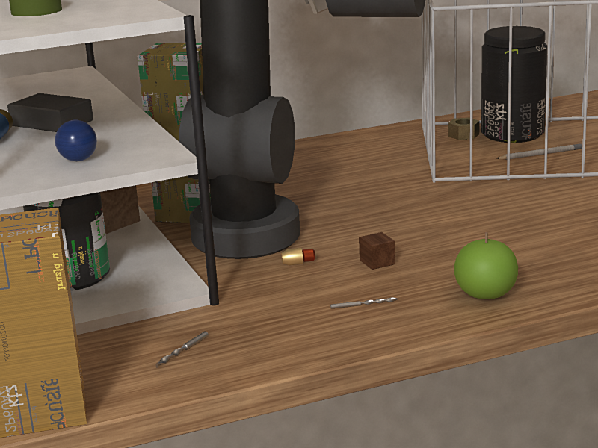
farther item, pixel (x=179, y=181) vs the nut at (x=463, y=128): The nut at (x=463, y=128)
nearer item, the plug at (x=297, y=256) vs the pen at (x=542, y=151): The plug
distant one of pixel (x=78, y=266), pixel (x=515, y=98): Pixel (x=515, y=98)
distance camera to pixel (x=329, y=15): 165.7 cm
